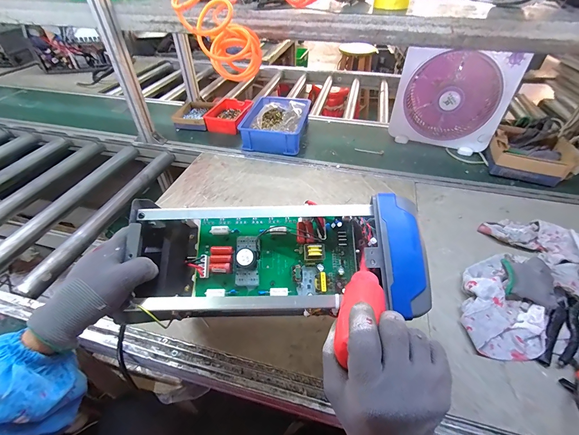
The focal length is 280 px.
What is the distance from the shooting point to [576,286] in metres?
0.571

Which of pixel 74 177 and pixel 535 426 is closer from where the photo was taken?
pixel 535 426

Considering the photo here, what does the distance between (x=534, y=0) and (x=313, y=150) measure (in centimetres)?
63.1

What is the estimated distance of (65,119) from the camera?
1.280 meters

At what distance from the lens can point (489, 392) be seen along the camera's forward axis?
450 millimetres

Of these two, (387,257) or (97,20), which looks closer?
(387,257)

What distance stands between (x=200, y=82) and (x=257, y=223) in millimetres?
1702

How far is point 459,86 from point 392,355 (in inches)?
38.72

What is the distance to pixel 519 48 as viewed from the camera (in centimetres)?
64.7

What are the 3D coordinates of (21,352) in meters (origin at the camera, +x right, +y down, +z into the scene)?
(-0.250, 0.126, 0.263)

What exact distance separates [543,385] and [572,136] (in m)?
0.954

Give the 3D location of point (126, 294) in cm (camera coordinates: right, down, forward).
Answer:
(-17.7, 8.4, 30.5)

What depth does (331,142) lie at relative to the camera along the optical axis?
104.5 cm

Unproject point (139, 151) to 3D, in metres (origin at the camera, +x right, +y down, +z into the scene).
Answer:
(-0.582, -0.255, 1.090)

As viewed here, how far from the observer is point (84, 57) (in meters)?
1.773

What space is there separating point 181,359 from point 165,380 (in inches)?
18.85

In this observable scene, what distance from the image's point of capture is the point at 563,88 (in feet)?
4.426

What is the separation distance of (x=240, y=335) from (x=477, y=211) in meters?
0.698

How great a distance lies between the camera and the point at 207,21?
67.4cm

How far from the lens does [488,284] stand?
54.0 cm

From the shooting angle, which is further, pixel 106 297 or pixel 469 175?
pixel 469 175

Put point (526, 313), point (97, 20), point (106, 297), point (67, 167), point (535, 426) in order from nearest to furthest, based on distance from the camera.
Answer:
point (106, 297) < point (535, 426) < point (526, 313) < point (97, 20) < point (67, 167)

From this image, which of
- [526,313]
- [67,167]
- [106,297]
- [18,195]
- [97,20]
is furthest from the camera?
[67,167]
